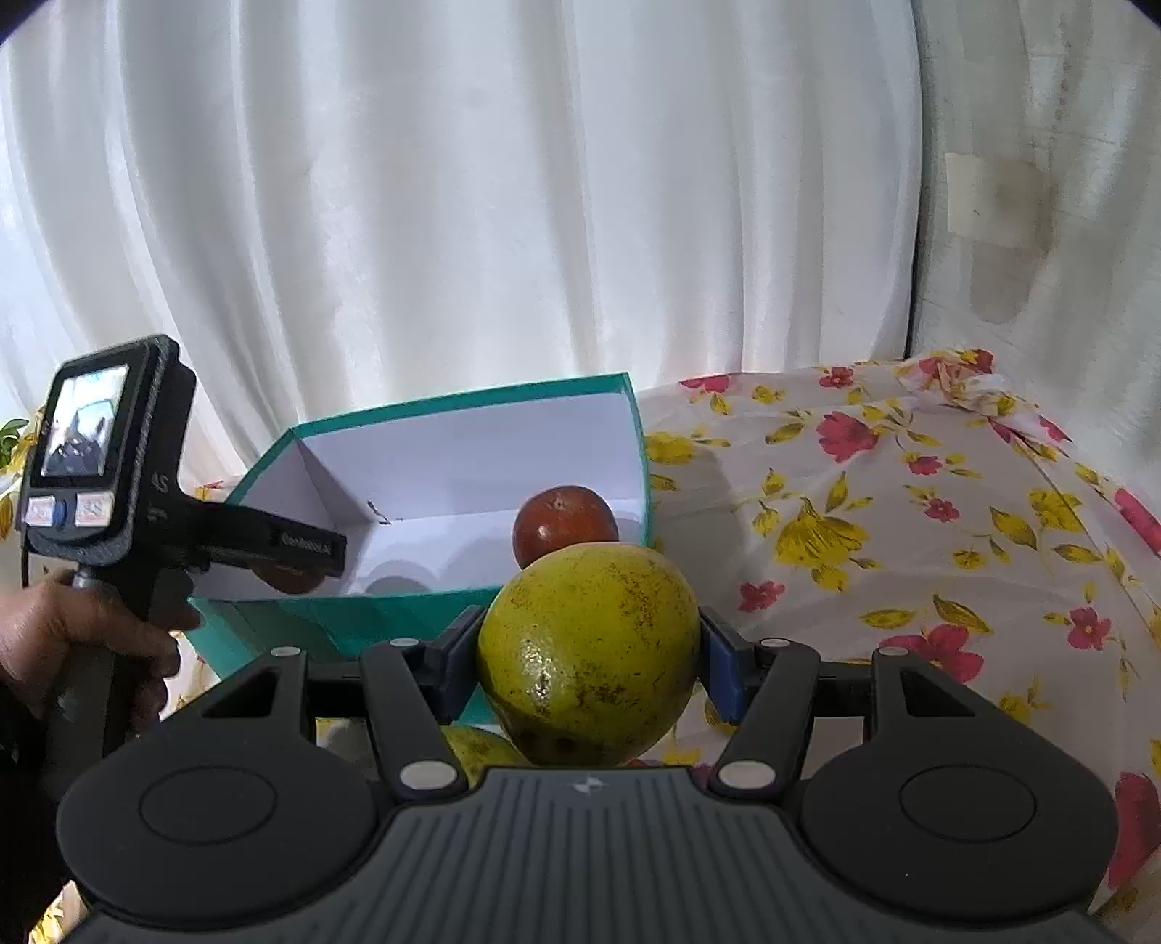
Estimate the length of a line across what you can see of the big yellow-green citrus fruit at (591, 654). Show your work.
Real size ~ 4.6 cm
Edges: (477, 654), (699, 654)
Size in the image = 699 - 477 = 222 px
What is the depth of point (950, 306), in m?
0.495
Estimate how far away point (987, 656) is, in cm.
24.8
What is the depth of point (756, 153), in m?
0.433
